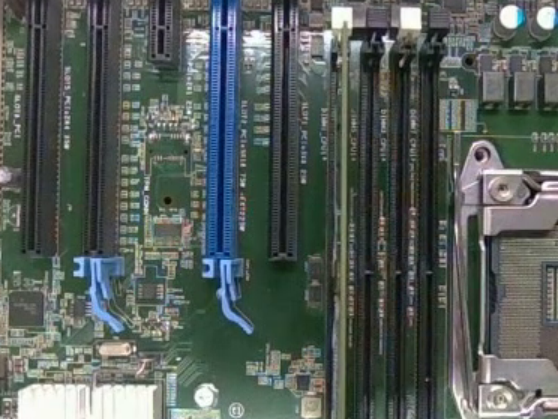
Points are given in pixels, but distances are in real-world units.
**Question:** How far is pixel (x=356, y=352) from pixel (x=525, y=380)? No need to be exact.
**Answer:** 0.06 m

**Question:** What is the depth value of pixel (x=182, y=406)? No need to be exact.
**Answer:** 0.20 m

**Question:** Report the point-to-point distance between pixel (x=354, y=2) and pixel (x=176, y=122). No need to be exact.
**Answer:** 0.07 m

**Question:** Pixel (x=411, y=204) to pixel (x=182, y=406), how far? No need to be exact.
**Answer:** 0.10 m

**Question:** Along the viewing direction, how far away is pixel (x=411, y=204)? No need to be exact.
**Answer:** 0.20 m

